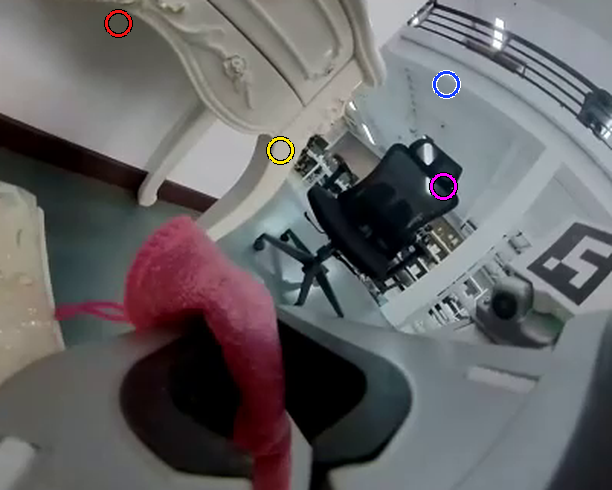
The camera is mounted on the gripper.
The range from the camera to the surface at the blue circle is 250 cm.
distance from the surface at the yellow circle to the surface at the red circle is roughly 54 cm
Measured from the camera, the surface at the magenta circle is 130 cm away.
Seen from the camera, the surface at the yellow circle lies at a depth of 38 cm.
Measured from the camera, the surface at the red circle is 27 cm away.
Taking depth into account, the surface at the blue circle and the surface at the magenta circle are 241 cm apart.
